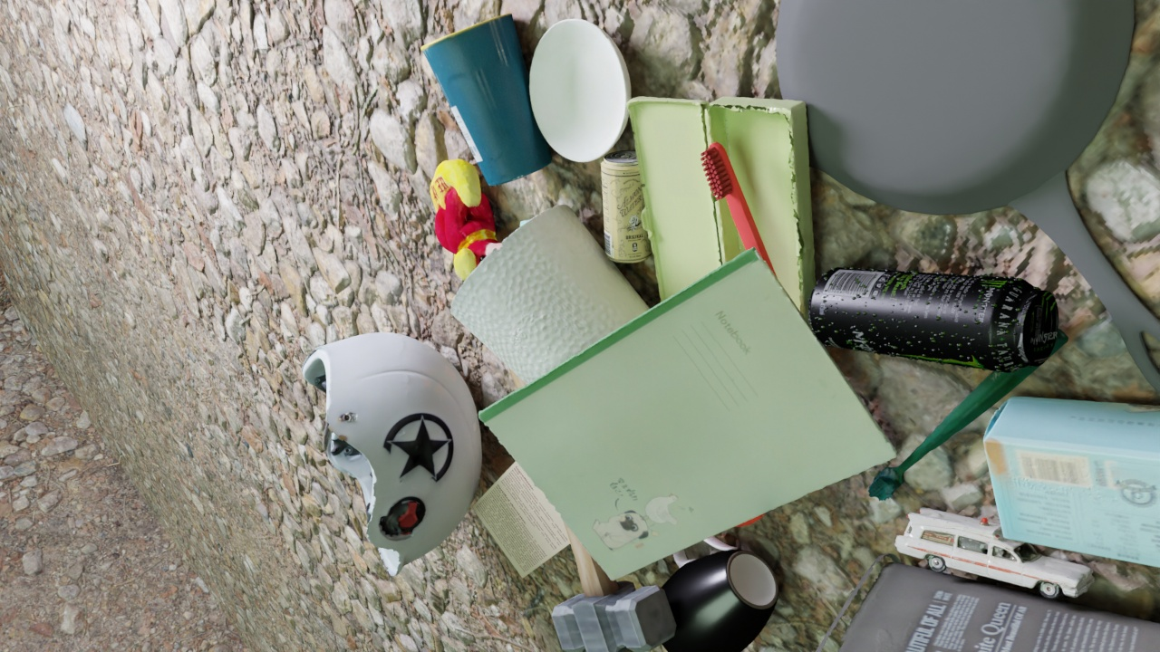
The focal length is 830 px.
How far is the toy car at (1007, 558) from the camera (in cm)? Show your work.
Edge pixels: (898, 535), (1092, 582)
Real size ~ 13.1 cm
Size in pixels = sqrt((1092 - 898)**2 + (582 - 535)**2) = 200 px
Distance from the camera = focal length * real size / size in pixels = 830 * 13.1 / 200 = 54.4 cm
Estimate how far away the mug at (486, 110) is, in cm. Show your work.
Edge pixels: (464, 29), (520, 178)
Real size ~ 13.0 cm
Size in pixels = sqrt((520 - 464)**2 + (178 - 29)**2) = 159 px
Distance from the camera = focal length * real size / size in pixels = 830 * 13.0 / 159 = 67.9 cm
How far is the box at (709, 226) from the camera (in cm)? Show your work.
Edge pixels: (803, 102), (803, 314)
Real size ~ 14.9 cm
Size in pixels = 314 - 102 = 212 px
Distance from the camera = focal length * real size / size in pixels = 830 * 14.9 / 212 = 58.3 cm
